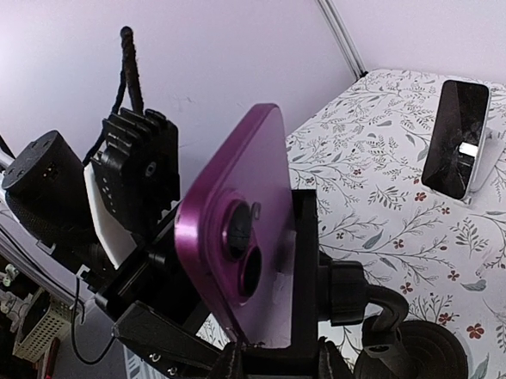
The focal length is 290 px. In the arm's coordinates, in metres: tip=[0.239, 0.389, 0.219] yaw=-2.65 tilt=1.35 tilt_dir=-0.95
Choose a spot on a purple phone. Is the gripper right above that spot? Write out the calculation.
Purple phone: pixel (234, 234)
Spot straight below the gripper: (280, 354)
Gap right in the image ≈ 0.015 m (measured parallel to the ground, though from here the point appears left of the landing spot)
Gap up in the image ≈ 0.011 m
Image right, in the arm's axes = (cos(yaw), sin(yaw)) = (cos(-2.65), sin(-2.65)) = (-0.882, -0.472)
Image up, in the arm's axes = (-sin(yaw), cos(yaw)) = (0.472, -0.882)
Move = gap right · image right + gap up · image up = 0.015 · (-0.882, -0.472) + 0.011 · (0.472, -0.882) = (-0.008, -0.017) m
Target = tip + move = (0.239, 0.389) + (-0.008, -0.017) = (0.231, 0.372) m
Length of the move = √((-0.008)² + (-0.017)²) = 0.019 m
Lined up (within 0.02 m)? 0.019 < 0.02, so yes
